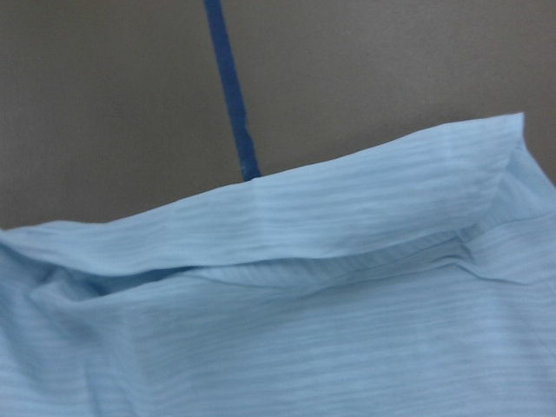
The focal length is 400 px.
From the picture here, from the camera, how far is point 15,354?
0.197m

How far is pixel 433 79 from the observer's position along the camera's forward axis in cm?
20.6

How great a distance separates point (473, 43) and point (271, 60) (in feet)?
0.347

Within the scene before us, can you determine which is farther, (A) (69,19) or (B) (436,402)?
(A) (69,19)

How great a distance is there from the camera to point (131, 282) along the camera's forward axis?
0.192 m

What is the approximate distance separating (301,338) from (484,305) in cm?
8.4

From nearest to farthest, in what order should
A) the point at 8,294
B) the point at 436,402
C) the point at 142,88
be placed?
the point at 436,402, the point at 8,294, the point at 142,88

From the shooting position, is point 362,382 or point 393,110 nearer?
point 362,382

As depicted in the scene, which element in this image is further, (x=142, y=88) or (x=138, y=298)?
(x=142, y=88)

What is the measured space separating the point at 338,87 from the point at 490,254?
11.2cm

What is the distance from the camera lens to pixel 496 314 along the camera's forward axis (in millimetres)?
179

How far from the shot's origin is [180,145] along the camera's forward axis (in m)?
0.223

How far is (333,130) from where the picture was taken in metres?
0.210

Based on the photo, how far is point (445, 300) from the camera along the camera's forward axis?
184mm

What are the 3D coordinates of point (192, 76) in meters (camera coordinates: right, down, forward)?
(-0.050, -0.075, 0.230)

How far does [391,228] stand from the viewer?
0.596 ft

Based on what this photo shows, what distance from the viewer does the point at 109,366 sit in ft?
0.631

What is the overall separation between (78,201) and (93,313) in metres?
0.070

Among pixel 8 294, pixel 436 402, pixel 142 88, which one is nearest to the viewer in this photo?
pixel 436 402

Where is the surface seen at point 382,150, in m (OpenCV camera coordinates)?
(0.049, -0.027, 0.190)

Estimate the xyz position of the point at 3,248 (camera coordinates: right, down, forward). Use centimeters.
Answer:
(-14.5, 2.1, 21.1)

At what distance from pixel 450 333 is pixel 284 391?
0.263 ft

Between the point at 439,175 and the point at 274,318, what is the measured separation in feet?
0.325
